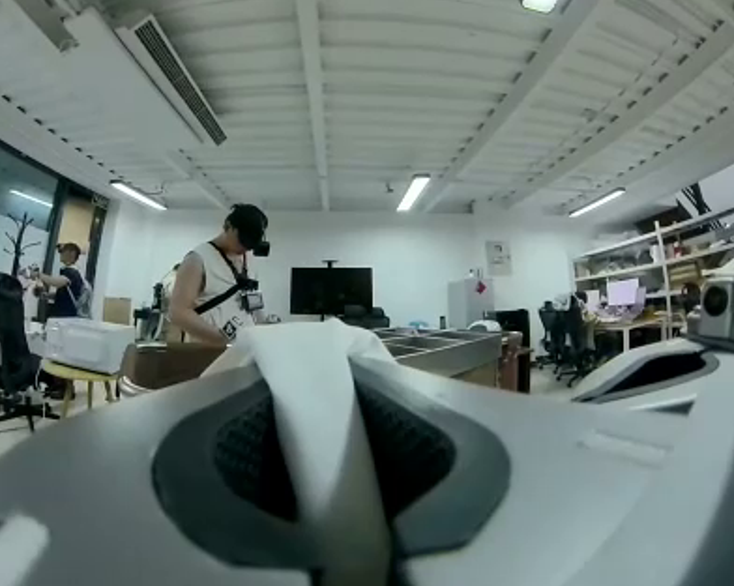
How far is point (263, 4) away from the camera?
49.03 inches

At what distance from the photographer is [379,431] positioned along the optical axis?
0.10m

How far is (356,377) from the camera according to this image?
104 millimetres

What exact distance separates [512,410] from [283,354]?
2.91 inches

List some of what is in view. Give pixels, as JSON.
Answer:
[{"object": "head rig", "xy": [249, 223]}]

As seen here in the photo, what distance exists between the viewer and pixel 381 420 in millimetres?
96

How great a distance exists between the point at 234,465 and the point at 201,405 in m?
0.02

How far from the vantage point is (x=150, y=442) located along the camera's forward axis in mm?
55

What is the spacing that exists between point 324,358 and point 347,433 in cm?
2.7

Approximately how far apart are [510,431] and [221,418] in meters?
0.07

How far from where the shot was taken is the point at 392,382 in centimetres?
9.5

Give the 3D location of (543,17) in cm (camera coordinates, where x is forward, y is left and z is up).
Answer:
(146.7, -161.6, 208.1)

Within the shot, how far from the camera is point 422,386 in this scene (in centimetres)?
9.2

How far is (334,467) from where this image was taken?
9.3 cm

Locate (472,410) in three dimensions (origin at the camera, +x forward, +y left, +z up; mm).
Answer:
(79, -30, -34)
